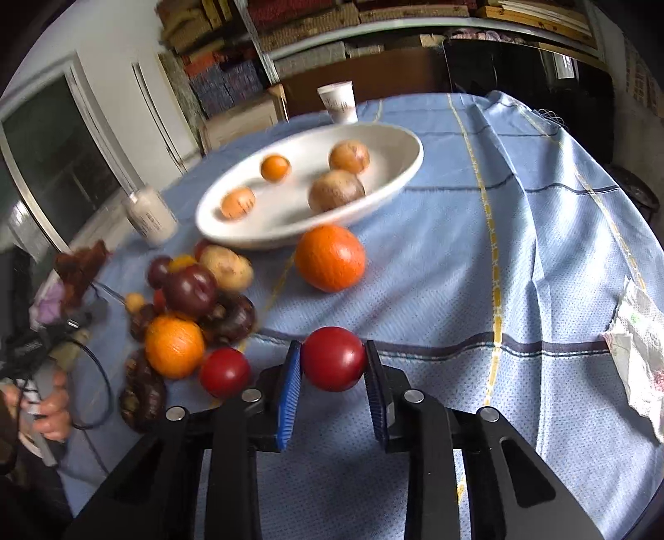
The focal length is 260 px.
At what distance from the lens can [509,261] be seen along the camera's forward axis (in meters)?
0.128

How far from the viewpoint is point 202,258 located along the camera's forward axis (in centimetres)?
18.0

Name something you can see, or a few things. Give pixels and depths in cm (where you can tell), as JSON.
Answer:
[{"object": "white oval plate", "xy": [399, 175]}, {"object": "crumpled tissue", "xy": [639, 349]}, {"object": "red tomato", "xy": [333, 364], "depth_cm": 10.7}]

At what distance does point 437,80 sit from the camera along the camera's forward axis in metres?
0.843

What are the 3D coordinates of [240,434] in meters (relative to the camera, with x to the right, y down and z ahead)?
(-0.025, 0.041, 0.057)

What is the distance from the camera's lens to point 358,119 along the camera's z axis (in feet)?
1.484

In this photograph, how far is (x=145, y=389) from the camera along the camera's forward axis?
129 mm

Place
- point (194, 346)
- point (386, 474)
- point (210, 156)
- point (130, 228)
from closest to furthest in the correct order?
point (386, 474) → point (194, 346) → point (210, 156) → point (130, 228)

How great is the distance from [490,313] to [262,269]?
17.5 centimetres

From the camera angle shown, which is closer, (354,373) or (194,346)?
(354,373)

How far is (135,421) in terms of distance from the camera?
0.374 ft

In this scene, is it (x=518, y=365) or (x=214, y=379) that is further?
(x=214, y=379)

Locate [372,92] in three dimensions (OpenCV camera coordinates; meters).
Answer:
(0.190, -0.941, 0.997)

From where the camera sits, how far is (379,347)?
137 millimetres

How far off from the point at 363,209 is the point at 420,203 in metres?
0.068

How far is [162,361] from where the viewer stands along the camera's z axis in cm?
13.7

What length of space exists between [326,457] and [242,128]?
1.603 metres

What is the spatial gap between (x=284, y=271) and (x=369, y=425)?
0.133m
